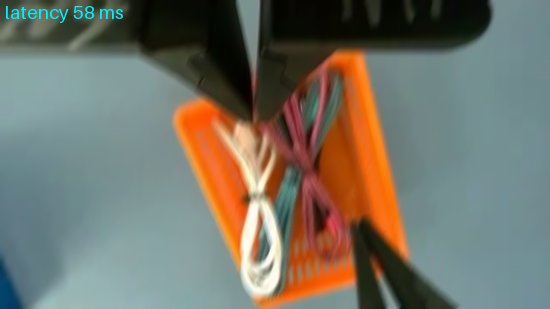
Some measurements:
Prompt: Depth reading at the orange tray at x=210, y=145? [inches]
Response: About 7.1 in

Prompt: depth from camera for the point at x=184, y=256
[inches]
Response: About 9.7 in

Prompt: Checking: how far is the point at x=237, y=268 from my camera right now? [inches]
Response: About 9.9 in

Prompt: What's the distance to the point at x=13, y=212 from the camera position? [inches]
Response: About 9.2 in

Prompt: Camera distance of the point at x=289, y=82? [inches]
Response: About 2.8 in

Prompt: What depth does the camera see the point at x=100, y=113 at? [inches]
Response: About 8.2 in

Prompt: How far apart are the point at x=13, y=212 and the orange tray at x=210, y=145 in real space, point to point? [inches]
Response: About 7.7 in

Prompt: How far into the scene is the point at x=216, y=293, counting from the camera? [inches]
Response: About 10.2 in

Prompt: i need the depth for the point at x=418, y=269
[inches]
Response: About 9.9 in

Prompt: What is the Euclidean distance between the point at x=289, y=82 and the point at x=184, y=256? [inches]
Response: About 8.8 in

